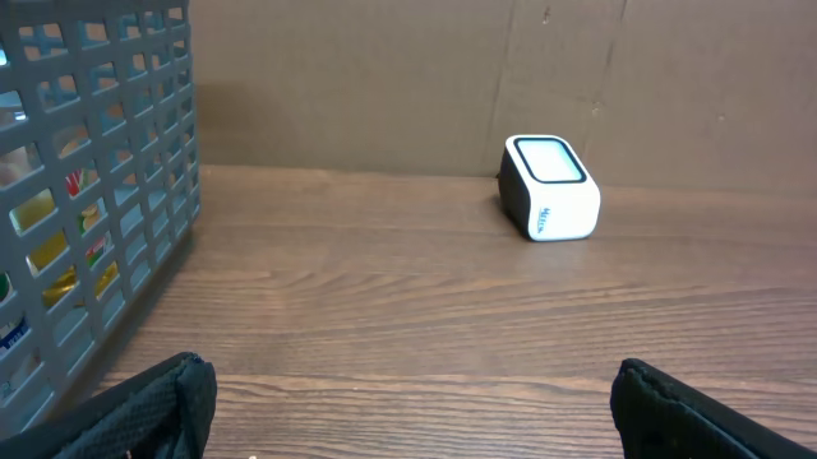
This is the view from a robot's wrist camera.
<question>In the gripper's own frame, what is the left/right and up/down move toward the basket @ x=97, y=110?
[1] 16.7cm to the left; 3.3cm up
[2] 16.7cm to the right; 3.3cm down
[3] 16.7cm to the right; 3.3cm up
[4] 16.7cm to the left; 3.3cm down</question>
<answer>1</answer>
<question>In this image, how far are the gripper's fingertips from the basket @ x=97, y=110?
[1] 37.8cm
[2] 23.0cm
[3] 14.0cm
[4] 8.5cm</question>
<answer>2</answer>
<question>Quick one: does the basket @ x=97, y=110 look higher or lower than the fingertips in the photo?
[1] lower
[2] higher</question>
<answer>2</answer>
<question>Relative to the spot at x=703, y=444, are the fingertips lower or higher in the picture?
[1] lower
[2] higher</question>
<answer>2</answer>
